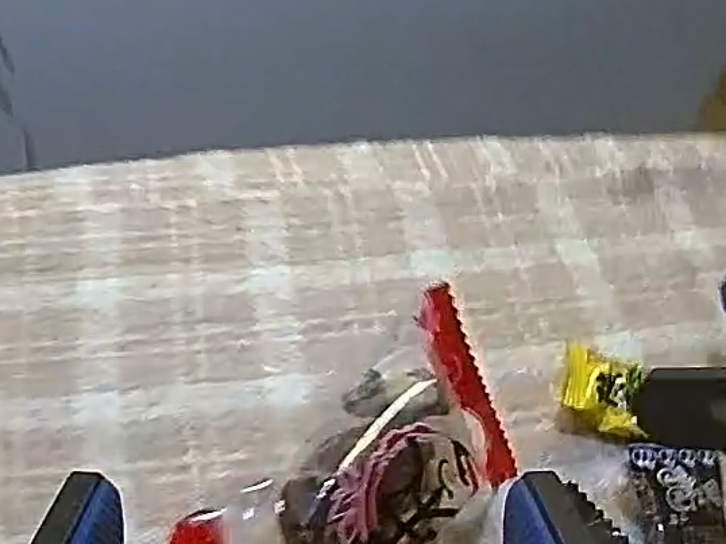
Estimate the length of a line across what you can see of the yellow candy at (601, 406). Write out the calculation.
Actual span ≈ 2.3 cm
Opposite edges: (601, 352), (601, 438)
Span in pixels = 438 − 352 = 86 px
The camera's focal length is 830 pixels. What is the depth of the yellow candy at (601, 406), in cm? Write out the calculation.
Depth = focal length × actual span ÷ span in pixels = 830 × 2.3 ÷ 86 = 22.2 cm
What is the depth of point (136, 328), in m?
0.221
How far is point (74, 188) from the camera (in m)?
0.255
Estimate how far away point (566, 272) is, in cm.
25.1
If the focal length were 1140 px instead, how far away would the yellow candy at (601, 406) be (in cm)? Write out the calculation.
Depth = focal length × actual span ÷ span in pixels = 1140 × 2.3 ÷ 86 = 30.5 cm
